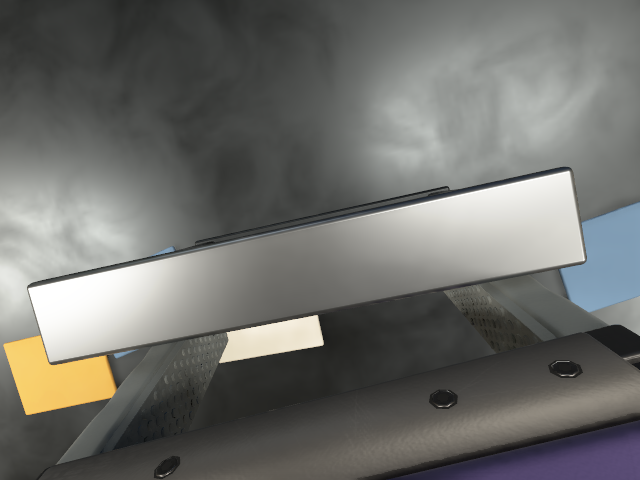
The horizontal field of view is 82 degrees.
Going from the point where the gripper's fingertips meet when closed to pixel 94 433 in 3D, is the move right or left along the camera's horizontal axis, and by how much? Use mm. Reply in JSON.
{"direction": "left", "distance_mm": 64}

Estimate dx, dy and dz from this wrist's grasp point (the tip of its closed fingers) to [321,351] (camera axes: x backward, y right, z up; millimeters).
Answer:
(-84, -1, -55)

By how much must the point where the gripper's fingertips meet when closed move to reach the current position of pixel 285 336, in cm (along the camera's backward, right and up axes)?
(-8.2, -2.7, -4.4)

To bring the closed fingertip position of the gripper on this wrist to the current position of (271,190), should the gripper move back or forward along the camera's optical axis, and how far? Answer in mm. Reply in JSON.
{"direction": "forward", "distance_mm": 75}

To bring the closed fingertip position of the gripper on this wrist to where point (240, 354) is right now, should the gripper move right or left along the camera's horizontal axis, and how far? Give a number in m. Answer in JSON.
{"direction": "left", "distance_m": 0.061}

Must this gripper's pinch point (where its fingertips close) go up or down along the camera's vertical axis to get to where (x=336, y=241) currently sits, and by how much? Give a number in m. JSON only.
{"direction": "up", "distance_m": 0.025}

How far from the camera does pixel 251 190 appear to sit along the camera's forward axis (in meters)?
0.260

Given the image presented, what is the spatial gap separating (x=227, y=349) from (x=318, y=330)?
69mm

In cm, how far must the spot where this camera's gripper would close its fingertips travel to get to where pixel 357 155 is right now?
11.0

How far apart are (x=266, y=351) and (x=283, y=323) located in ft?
0.081

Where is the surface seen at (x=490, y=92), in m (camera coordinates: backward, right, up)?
(-0.240, 0.111, 0.096)

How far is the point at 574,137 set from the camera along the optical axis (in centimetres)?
23.9

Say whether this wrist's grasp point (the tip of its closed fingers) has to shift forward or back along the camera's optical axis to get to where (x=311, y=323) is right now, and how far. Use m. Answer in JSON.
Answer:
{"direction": "forward", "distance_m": 0.079}

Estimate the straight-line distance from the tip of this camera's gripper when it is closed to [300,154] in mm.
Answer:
112

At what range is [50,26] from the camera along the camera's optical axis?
0.260 meters

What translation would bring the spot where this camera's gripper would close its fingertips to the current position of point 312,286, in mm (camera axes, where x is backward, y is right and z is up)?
(67, -5, 11)

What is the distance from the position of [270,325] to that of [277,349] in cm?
1.8

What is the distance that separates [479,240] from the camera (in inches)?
4.38

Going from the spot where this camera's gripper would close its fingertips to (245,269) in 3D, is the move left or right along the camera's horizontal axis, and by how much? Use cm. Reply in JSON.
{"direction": "left", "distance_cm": 2.6}

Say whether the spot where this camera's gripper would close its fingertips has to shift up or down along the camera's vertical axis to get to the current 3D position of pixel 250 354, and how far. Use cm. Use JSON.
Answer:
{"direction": "down", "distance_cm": 5.8}
